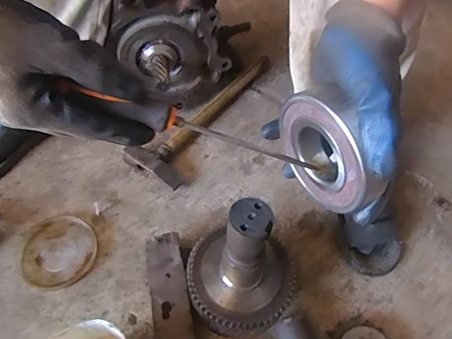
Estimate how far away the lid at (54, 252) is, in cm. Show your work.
Endpoints: (21, 252), (97, 251)
Real size ~ 11.9 cm
Size in the image = sqrt((97 - 21)**2 + (252 - 251)**2) = 76 px
Focal length ~ 390 px
Distance = focal length * real size / size in the image = 390 * 11.9 / 76 = 61.1 cm
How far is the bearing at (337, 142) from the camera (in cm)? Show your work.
Endpoints: (300, 91), (353, 212)
Real size ~ 11.0 cm
Size in the image = sqrt((353 - 300)**2 + (212 - 91)**2) = 132 px
Distance = focal length * real size / size in the image = 390 * 11.0 / 132 = 32.5 cm
